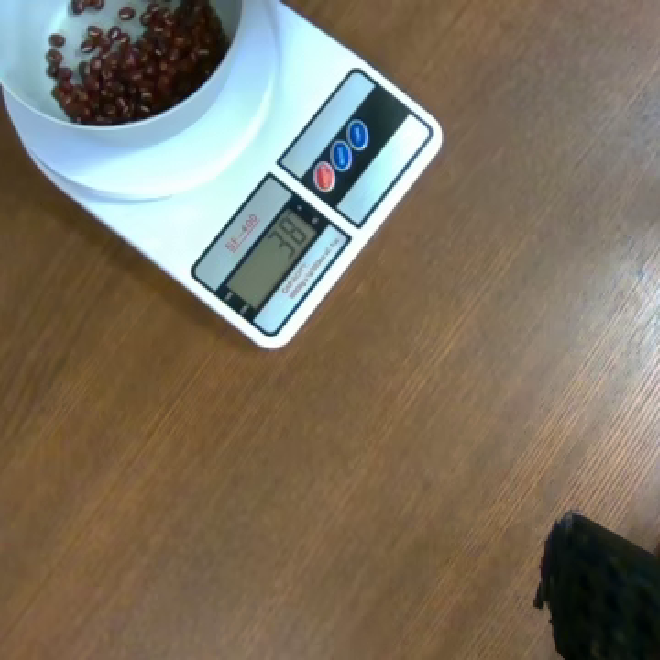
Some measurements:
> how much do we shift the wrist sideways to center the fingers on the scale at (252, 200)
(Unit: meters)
0.012 m to the left
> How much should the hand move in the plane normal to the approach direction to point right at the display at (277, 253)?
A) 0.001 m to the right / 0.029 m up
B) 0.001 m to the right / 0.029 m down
B
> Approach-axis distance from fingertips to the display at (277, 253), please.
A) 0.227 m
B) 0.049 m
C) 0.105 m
A
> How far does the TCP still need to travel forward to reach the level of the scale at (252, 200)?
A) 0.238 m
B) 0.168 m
A
